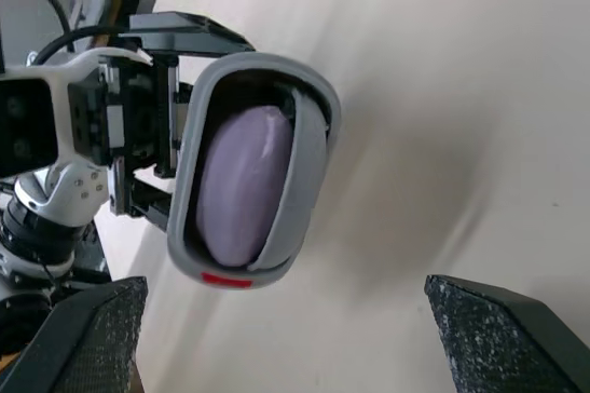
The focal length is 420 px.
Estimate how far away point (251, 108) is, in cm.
12.3
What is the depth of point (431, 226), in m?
0.146
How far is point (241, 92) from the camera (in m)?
0.125
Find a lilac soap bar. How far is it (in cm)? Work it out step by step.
Position in the image: (239, 192)
Edge pixels: (225, 264), (258, 106)
Size in pixels = sqrt((258 - 225)^2 + (264 - 106)^2) = 161 px
Physical size ≈ 4.7 cm
Distance from the camera = focal length * physical size / size in pixels = 420 * 4.7 / 161 = 12.3 cm
